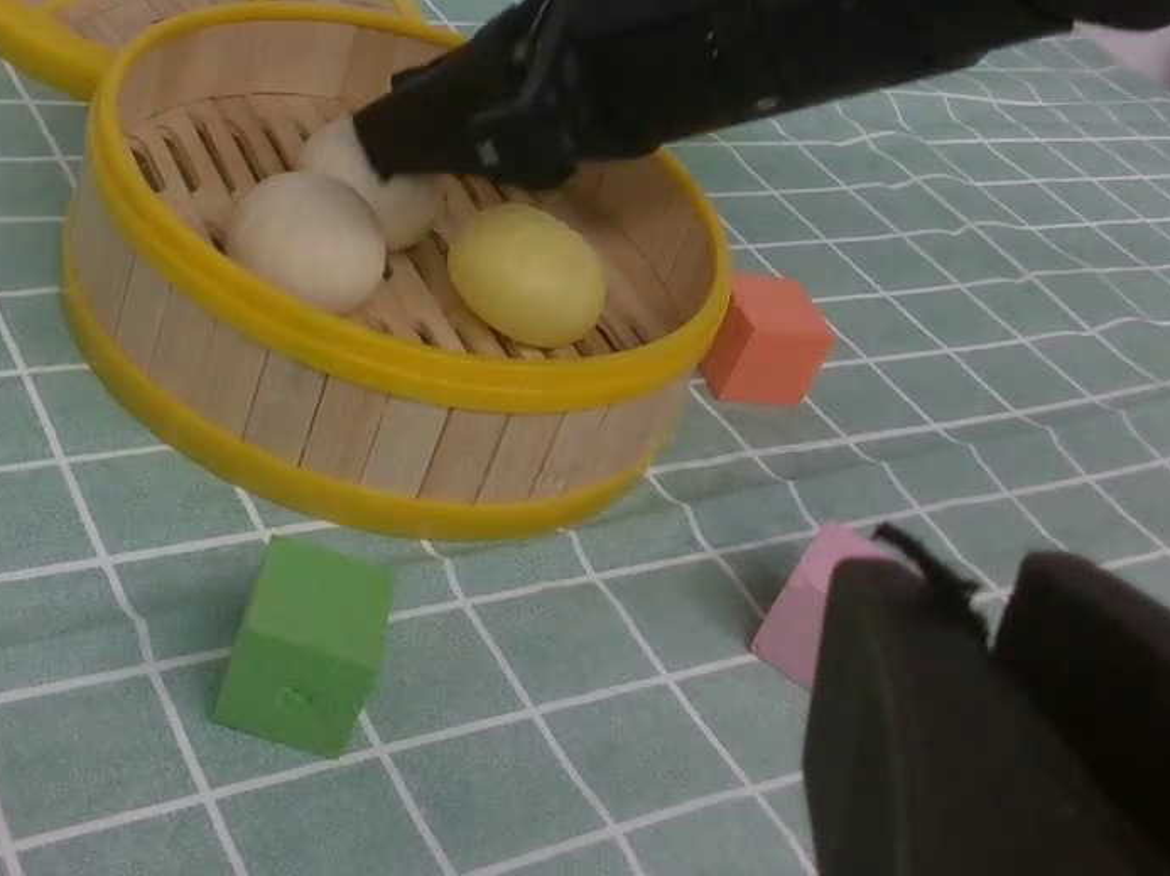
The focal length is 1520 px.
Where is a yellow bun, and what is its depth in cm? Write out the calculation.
Position in the image: (527, 274)
Edge pixels: (459, 229), (597, 321)
Apparent size = sqrt((597 - 459)^2 + (321 - 229)^2) = 166 px
Physical size ≈ 5.4 cm
Distance = focal length * physical size / apparent size = 1520 * 5.4 / 166 = 49.4 cm
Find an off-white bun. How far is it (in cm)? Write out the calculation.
Position in the image: (303, 240)
Edge pixels: (240, 198), (382, 273)
Apparent size = sqrt((382 - 240)^2 + (273 - 198)^2) = 161 px
Physical size ≈ 5.0 cm
Distance = focal length * physical size / apparent size = 1520 * 5.0 / 161 = 47.2 cm
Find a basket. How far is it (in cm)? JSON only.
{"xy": [407, 426], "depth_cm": 42.8}
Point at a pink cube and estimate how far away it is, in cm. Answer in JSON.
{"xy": [790, 628], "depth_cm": 44.0}
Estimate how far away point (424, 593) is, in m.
0.435
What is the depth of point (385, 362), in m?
0.416
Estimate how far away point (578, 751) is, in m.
0.403
